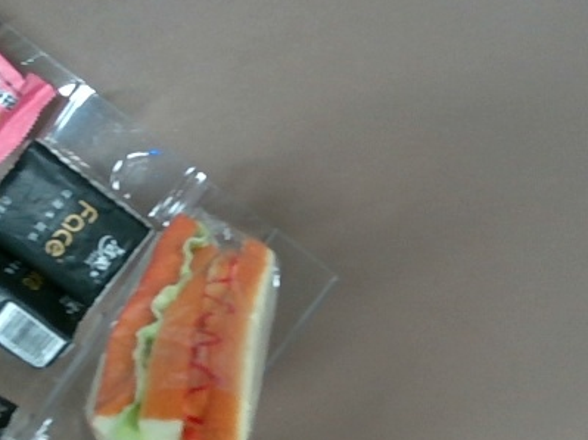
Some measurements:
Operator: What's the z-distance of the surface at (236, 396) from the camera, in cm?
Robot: The surface at (236, 396) sits about 16.8 cm away.
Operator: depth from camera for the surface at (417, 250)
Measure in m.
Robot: Estimated at 0.442 m.
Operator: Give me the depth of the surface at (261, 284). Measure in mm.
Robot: That's 221 mm.
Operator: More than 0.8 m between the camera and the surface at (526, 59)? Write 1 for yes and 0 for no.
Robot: 0
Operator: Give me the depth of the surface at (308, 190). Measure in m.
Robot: 0.419 m.
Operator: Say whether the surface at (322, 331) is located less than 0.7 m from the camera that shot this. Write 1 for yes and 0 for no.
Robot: 1
